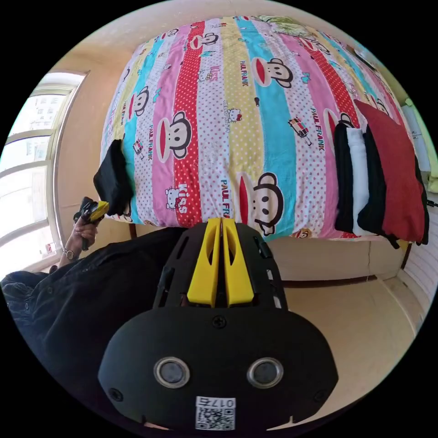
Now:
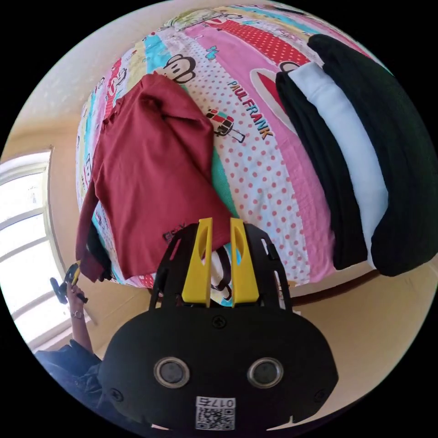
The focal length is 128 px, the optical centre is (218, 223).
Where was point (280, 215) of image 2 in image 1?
[317, 190]
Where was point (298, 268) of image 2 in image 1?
[318, 222]
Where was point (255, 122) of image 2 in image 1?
[318, 139]
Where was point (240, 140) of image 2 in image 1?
[308, 144]
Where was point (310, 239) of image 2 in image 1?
[327, 208]
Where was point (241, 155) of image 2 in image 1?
[307, 152]
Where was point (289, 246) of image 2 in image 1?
[317, 207]
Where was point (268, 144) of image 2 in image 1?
[320, 153]
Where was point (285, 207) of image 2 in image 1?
[320, 186]
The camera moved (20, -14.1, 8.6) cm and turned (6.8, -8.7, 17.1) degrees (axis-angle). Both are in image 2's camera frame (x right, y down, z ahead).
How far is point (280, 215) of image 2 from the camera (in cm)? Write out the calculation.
Same point in image 1: (317, 190)
Lens distortion: too large to triangulate
Estimated depth ≈ 18.9 cm
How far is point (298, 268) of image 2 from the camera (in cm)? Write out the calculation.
Same point in image 1: (318, 222)
Lens distortion: too large to triangulate
Estimated depth ≈ 18.8 cm
